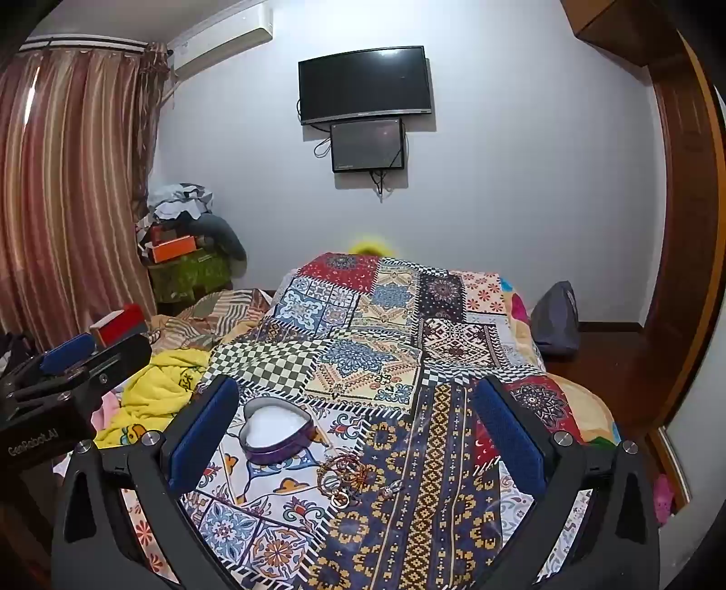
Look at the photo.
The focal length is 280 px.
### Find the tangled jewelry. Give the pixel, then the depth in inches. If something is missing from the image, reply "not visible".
(350,477), 11.2 in

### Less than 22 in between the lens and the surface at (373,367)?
yes

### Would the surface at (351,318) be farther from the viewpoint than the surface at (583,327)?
no

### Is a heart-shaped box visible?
yes

